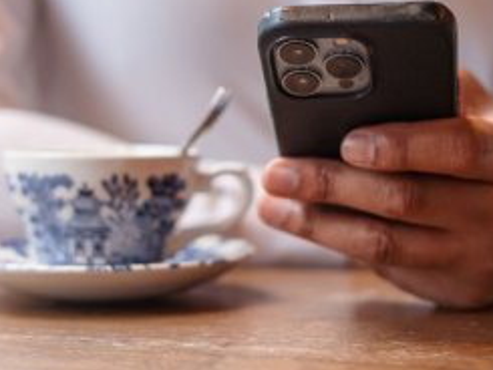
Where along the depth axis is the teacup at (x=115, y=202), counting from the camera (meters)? 1.099 meters
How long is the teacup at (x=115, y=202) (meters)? 0.112 meters
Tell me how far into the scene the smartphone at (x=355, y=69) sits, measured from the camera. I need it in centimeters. 98.8 centimeters
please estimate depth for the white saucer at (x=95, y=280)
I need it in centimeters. 106.5 centimeters
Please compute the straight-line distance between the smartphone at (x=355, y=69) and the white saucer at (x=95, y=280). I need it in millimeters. 170 millimeters
